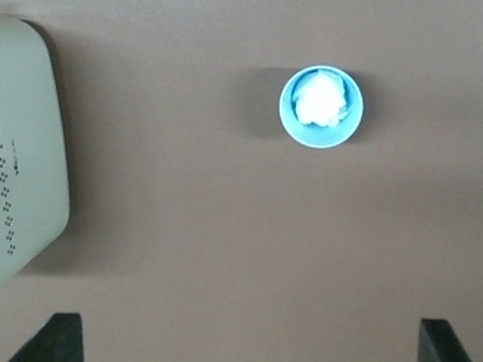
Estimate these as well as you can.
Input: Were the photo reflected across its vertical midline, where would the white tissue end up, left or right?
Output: left
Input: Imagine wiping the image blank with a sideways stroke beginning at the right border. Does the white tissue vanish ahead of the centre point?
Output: yes
